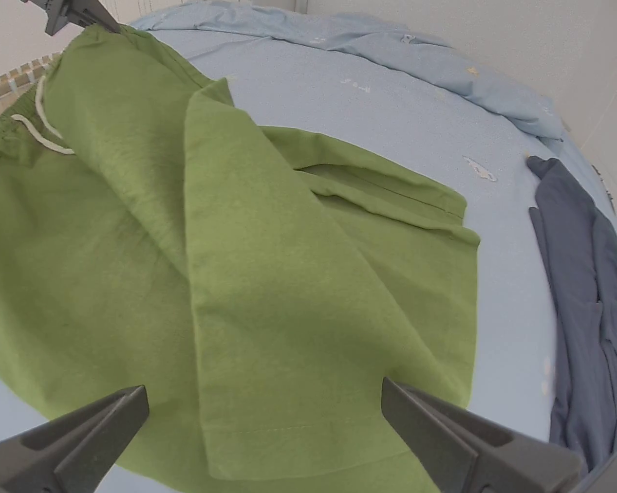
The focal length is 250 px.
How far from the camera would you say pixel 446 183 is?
0.840ft

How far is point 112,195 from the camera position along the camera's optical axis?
0.500 feet

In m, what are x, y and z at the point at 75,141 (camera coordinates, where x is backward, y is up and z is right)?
(-0.142, 0.091, -0.182)

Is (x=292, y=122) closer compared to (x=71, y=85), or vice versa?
(x=71, y=85)

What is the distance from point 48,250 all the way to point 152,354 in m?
0.114

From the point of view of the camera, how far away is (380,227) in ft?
0.612

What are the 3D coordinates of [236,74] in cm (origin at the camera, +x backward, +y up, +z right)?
(-34.8, 27.6, -10.3)

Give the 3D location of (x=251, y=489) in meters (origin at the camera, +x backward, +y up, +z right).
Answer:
(-0.078, -0.103, -0.019)

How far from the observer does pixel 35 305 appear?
0.091 meters

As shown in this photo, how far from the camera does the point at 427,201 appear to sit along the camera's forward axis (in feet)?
0.689

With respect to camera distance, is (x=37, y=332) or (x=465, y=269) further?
(x=465, y=269)

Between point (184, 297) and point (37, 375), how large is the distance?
90 mm

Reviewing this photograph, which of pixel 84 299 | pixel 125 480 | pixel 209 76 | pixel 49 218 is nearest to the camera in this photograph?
pixel 125 480

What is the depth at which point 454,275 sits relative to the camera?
175 millimetres

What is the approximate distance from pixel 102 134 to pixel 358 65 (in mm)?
520

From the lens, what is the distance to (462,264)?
0.183 metres

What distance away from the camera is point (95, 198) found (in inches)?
5.85

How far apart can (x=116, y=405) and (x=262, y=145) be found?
12.3cm

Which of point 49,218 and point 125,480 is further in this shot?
point 49,218

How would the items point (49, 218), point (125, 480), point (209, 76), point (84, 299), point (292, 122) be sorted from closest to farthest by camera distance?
point (125, 480), point (84, 299), point (49, 218), point (292, 122), point (209, 76)

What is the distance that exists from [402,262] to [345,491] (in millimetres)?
137

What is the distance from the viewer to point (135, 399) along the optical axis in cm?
6.4

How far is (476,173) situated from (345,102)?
0.192 meters
